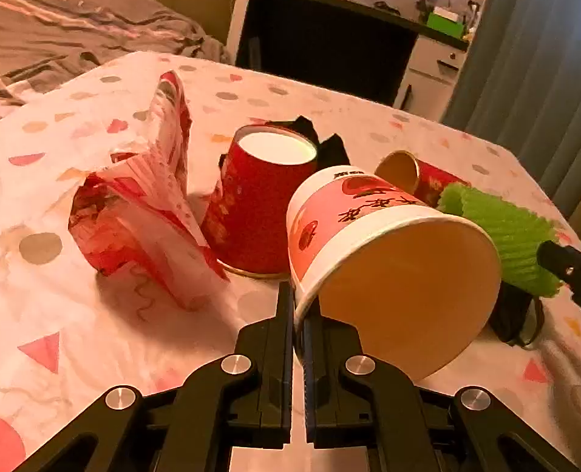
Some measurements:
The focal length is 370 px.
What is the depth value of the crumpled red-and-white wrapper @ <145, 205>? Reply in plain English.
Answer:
The depth of the crumpled red-and-white wrapper @ <145, 205> is 6.4 inches.
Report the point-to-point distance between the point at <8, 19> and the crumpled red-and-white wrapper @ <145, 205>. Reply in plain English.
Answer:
The straight-line distance between the point at <8, 19> and the crumpled red-and-white wrapper @ <145, 205> is 65.8 inches.
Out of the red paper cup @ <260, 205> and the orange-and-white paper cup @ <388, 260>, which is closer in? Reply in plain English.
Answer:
Between the red paper cup @ <260, 205> and the orange-and-white paper cup @ <388, 260>, the one that comes first in depth is the orange-and-white paper cup.
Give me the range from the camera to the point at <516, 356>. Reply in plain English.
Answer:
From the lens, the point at <516, 356> is about 9.2 inches away.
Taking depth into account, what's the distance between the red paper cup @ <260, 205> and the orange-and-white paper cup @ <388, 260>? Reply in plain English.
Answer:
The segment joining the red paper cup @ <260, 205> and the orange-and-white paper cup @ <388, 260> has a length of 3.7 inches.
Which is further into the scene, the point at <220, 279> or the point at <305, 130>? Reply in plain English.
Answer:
From the camera's viewpoint, the farther of the point at <220, 279> and the point at <305, 130> is the point at <305, 130>.
